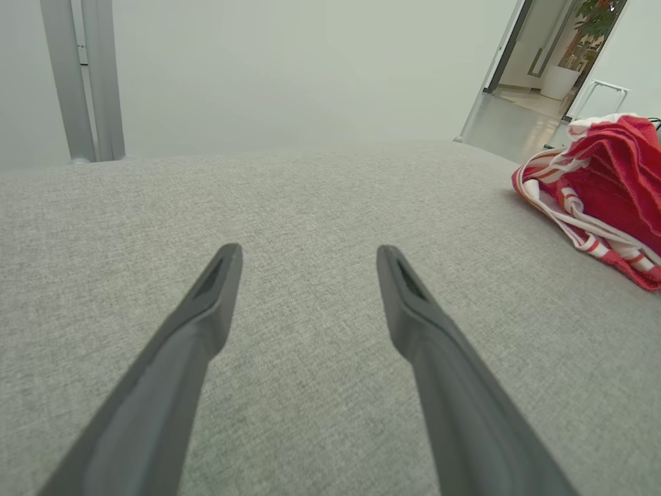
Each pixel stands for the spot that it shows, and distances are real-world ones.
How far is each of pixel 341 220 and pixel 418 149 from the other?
0.258m

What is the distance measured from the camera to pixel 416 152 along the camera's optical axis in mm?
426

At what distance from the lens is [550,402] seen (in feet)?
0.513

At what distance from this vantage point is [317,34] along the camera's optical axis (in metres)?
0.596

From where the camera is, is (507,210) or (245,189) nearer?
(245,189)

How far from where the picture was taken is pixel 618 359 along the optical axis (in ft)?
0.637

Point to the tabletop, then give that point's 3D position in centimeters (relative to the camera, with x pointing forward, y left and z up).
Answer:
(306, 193), at (25.6, 1.9, 4.2)

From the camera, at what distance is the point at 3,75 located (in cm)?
36.6

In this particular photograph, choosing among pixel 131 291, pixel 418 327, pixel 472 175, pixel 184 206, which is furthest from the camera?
pixel 472 175

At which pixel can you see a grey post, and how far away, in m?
(74,75), 0.414 m

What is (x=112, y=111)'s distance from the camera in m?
0.465

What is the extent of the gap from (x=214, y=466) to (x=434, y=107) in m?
0.990

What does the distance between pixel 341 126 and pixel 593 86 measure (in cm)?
390.0

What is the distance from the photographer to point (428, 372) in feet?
0.244

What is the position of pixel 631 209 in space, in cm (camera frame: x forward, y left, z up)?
(27.2, -23.3, 3.0)

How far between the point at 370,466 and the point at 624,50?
176.53 inches

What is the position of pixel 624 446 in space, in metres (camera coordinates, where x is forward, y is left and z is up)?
(0.150, -0.126, -0.085)

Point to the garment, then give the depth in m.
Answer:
[615, 178], 0.273 m

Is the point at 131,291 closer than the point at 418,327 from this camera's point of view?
No

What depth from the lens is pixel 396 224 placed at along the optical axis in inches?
9.71
